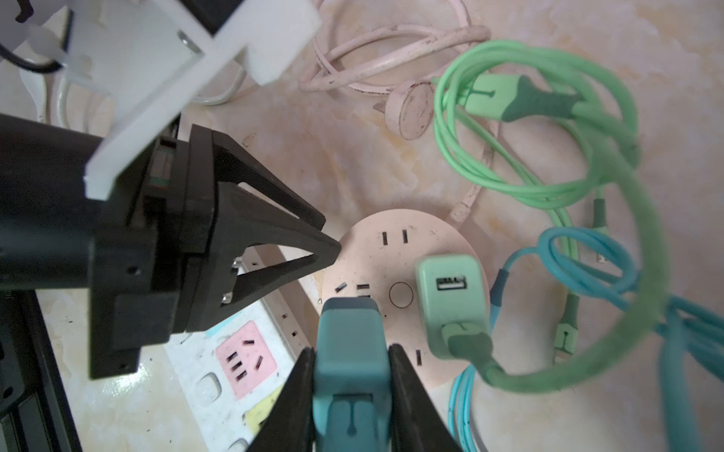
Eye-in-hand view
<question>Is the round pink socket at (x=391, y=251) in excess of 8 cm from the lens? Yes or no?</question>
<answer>yes</answer>
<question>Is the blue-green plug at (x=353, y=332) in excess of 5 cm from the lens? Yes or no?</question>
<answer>yes</answer>
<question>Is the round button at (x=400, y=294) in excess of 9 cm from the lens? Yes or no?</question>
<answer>yes</answer>
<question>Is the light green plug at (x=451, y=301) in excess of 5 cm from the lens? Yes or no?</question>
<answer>yes</answer>
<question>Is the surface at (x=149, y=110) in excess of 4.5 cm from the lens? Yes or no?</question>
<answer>yes</answer>
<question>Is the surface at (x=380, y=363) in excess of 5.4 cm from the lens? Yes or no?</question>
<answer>yes</answer>
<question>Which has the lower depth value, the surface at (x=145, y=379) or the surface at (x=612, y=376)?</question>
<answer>surface at (x=612, y=376)</answer>
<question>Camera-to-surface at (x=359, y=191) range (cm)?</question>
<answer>19.9</answer>
